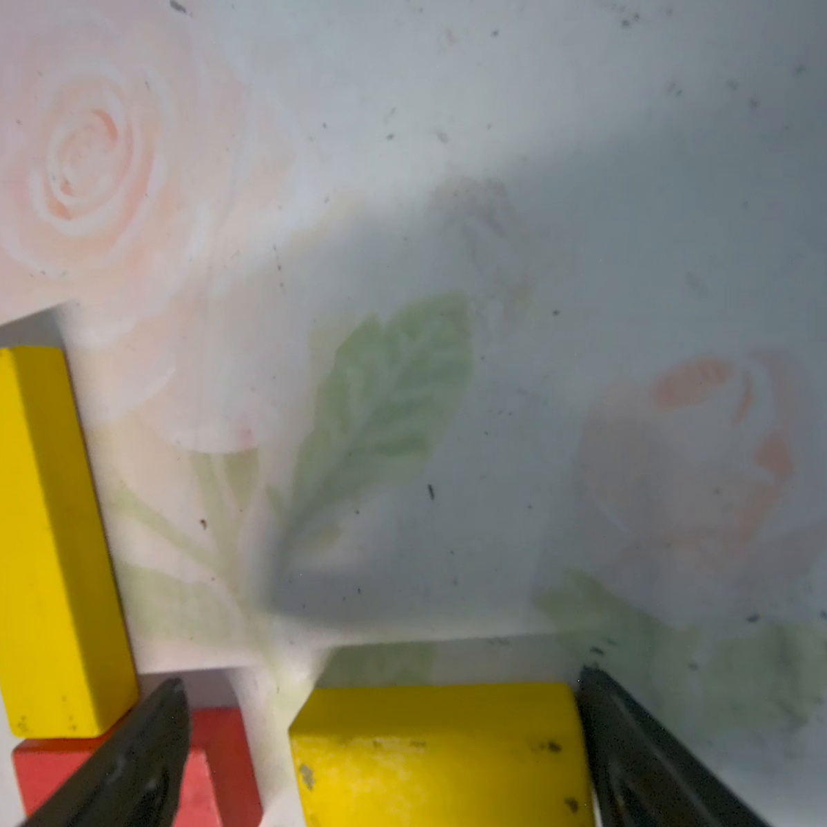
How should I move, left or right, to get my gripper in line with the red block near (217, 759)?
left
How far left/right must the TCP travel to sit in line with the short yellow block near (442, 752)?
0.014 meters right
